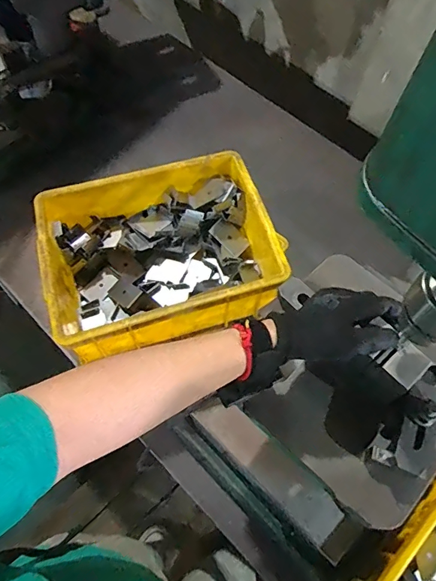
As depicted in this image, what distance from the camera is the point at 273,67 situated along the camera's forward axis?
1486 mm

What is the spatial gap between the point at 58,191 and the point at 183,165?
198 millimetres

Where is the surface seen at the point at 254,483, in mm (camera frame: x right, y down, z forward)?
(55, 292, 668)

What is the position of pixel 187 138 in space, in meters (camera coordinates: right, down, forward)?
(-0.073, -0.366, 1.059)

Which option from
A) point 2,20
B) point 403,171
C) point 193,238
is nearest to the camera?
point 403,171

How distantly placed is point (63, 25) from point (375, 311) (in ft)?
3.37

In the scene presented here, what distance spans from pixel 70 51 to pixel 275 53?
27.86 inches

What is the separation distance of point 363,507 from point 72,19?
124.4cm

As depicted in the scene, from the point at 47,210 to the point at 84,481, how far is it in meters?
0.89

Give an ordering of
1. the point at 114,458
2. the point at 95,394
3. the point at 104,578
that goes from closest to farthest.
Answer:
the point at 95,394, the point at 104,578, the point at 114,458

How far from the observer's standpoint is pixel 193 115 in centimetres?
108.5

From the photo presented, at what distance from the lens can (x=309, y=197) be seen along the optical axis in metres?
0.96

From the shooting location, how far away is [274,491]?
0.66 meters

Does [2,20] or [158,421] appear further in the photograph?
[2,20]

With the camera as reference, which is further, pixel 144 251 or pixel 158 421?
pixel 144 251

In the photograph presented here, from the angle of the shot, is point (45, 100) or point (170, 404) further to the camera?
point (45, 100)

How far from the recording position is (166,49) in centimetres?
124.5

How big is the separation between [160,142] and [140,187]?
1.263ft

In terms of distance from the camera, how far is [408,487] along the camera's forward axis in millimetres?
456

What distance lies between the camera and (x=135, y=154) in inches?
40.67

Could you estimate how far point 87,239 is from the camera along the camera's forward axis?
2.219 ft

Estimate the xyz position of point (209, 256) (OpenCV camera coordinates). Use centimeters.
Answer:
(-1.5, -5.7, 74.2)

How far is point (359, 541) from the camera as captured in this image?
625mm
